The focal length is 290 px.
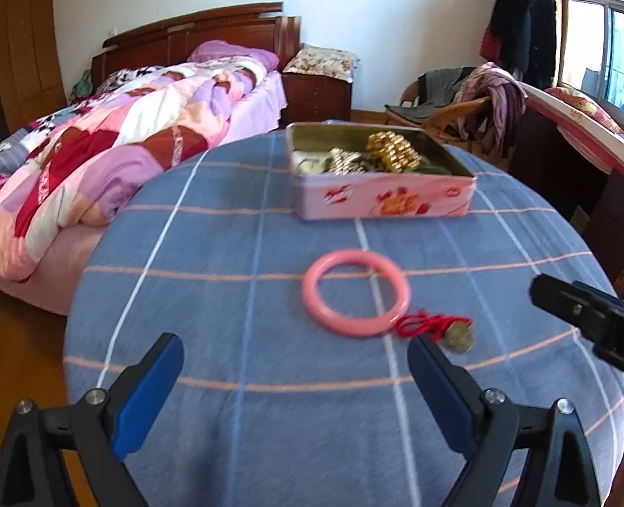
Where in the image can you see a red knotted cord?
[419,326]

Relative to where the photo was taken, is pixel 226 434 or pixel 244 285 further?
pixel 244 285

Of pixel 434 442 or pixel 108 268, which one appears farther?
pixel 108 268

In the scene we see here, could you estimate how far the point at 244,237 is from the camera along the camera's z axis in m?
0.249

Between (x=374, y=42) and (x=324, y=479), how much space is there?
2602mm

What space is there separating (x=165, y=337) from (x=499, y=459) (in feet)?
0.382

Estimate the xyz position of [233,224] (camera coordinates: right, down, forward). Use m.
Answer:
(-0.073, -0.027, 0.261)

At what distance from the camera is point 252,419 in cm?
13.4

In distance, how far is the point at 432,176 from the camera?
256 mm

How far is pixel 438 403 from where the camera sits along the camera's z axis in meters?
0.081

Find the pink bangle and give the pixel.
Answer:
(356, 294)

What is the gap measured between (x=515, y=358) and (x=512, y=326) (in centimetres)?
3.0

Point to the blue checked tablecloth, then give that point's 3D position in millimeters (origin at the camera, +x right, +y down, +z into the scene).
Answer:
(217, 406), at (-51, 84, 137)

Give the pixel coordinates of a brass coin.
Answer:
(458, 338)

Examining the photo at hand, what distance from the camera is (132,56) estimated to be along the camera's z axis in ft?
5.710

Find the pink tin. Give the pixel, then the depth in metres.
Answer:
(384, 204), 0.270 metres

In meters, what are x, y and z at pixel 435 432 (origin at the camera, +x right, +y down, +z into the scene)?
(0.072, 0.101, 0.130)

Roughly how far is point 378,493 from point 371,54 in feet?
8.502

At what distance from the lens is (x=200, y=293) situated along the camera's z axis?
199 mm

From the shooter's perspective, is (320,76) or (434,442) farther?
(320,76)

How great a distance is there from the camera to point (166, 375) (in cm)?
8.9

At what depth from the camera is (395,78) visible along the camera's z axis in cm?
206.5
